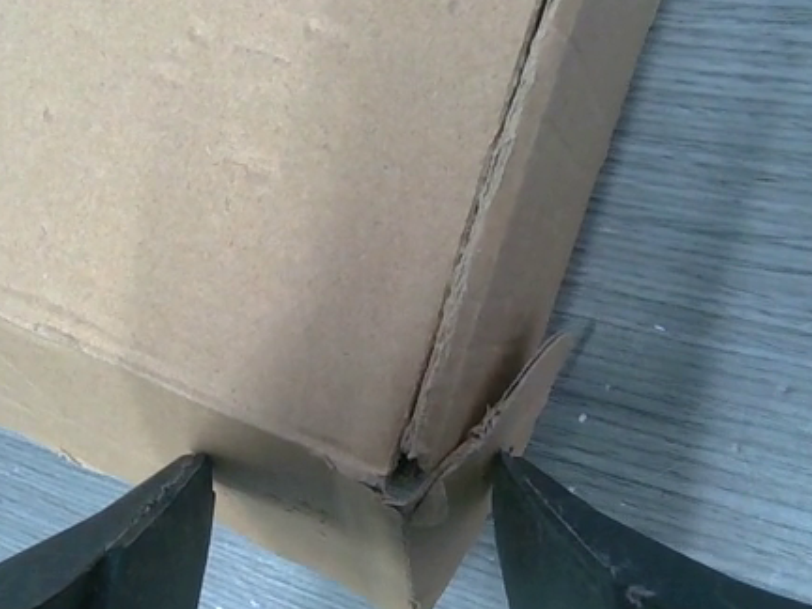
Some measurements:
Q1. How far is it, along the gripper's heading, from the fingertips to the cardboard at 160,190?
A1. ~2.6 centimetres.

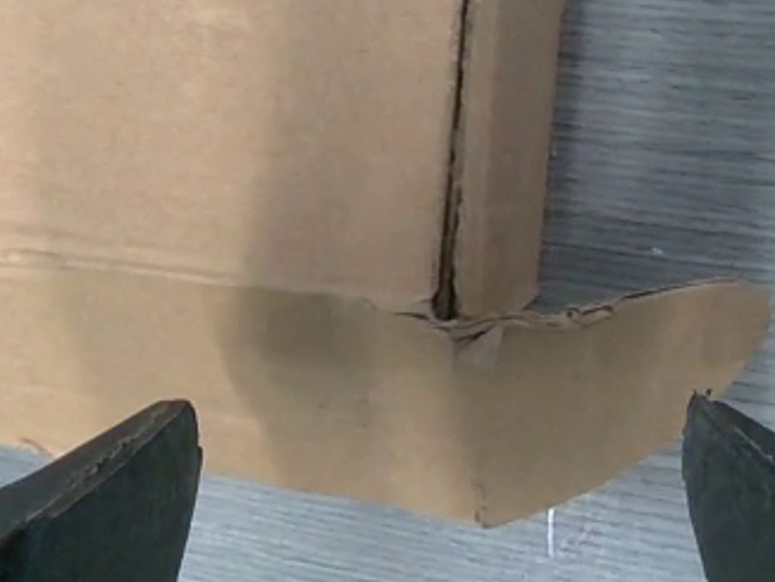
Q2. How far is it, along the gripper's heading, from the fingertips to the box at 127,44?
A2. ~5.1 centimetres.

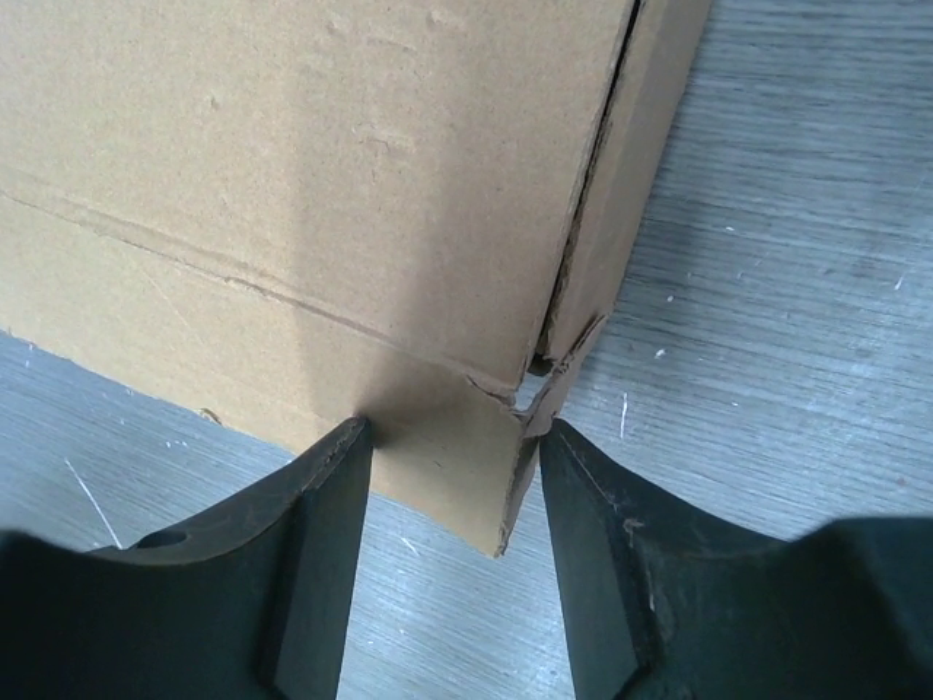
Q3. How far is it, along the gripper's heading, from the fingertips to the cardboard at 289,218?
A3. ~2.9 centimetres.

